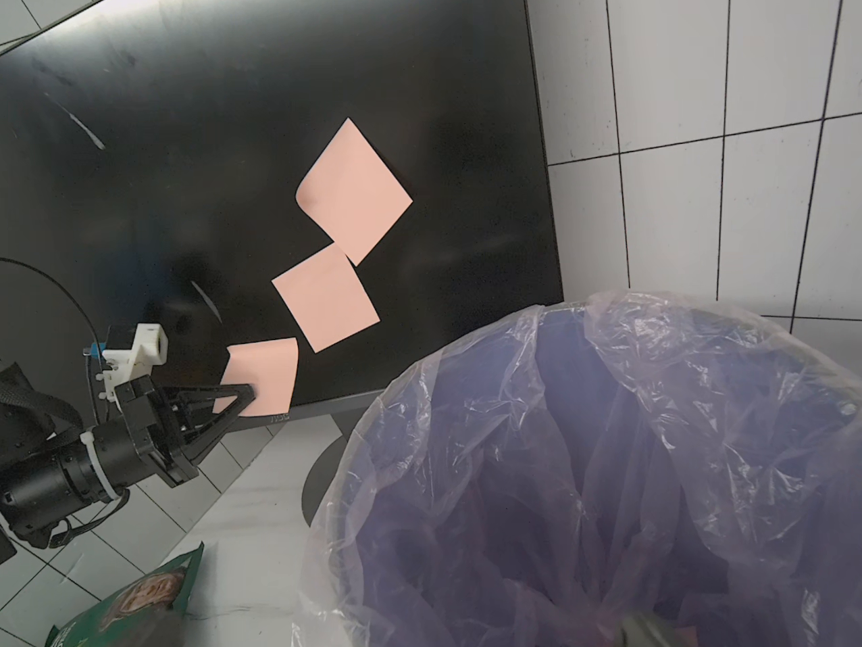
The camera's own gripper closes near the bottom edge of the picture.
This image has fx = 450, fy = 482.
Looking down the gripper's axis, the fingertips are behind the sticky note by 32.4 cm.
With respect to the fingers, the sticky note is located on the left.
